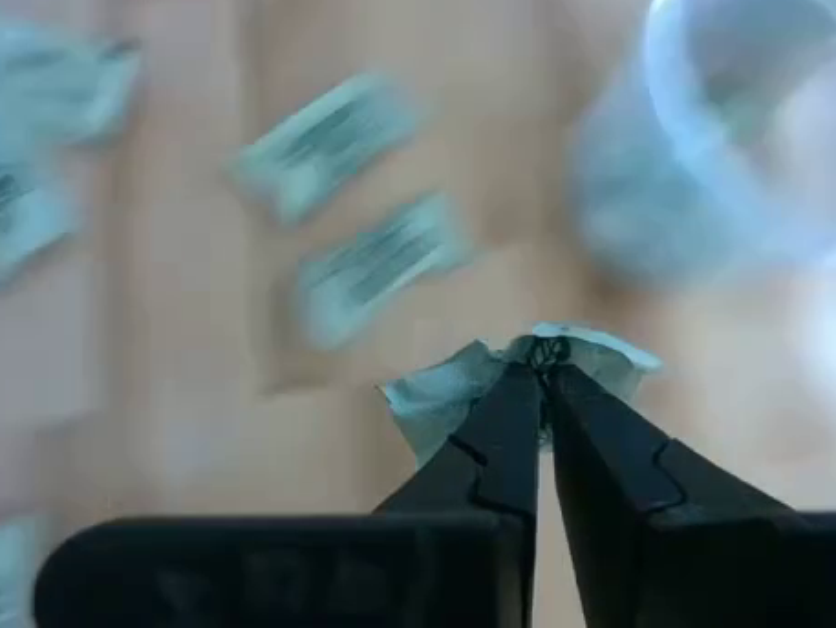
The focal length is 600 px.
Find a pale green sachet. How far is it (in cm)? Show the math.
Position in the image: (293, 167)
Endpoints: (300, 112), (350, 176)
Size in the image = sqrt((350 - 300)^2 + (176 - 112)^2) = 81 px
Actual size ≈ 2.6 cm
Distance = focal length * actual size / size in the image = 600 * 2.6 / 81 = 19.3 cm
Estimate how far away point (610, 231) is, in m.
0.204
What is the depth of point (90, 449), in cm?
15.5
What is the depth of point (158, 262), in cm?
17.4
